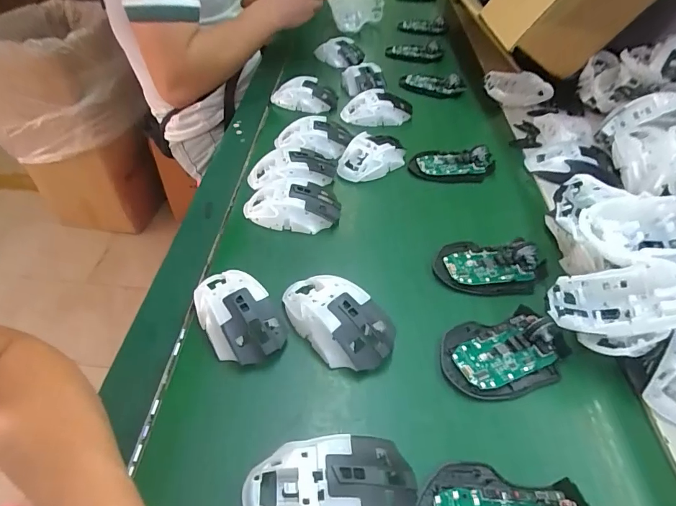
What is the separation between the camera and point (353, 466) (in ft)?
0.908

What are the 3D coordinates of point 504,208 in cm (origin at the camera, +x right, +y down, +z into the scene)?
(21.7, -5.9, 56.7)

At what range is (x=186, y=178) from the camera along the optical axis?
146.6 cm

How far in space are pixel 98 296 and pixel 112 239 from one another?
25.4cm

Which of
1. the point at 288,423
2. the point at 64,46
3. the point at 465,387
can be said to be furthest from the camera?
the point at 64,46

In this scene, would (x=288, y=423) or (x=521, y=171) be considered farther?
(x=521, y=171)

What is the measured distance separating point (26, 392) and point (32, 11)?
1632mm

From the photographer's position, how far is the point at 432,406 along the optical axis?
346 mm

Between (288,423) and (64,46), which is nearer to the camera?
(288,423)

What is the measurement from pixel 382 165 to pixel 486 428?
353 mm

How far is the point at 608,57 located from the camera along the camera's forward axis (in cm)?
72.3

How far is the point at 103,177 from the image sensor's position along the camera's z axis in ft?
5.000

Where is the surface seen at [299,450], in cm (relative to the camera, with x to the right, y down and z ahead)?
(-2.7, 13.8, 28.5)

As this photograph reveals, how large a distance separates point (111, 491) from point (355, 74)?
2.402 ft

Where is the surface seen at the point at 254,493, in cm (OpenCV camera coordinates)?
(-5.9, 16.8, 28.2)

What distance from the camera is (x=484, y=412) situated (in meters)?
0.346

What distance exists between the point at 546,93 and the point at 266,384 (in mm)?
670

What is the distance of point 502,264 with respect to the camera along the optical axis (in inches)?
17.97

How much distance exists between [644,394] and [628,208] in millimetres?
169

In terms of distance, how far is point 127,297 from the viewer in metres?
1.413

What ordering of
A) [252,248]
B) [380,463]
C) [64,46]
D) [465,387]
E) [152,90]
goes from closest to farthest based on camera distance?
[380,463] → [465,387] → [252,248] → [152,90] → [64,46]

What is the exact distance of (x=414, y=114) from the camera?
0.722 meters

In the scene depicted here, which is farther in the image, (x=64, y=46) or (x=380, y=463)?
(x=64, y=46)
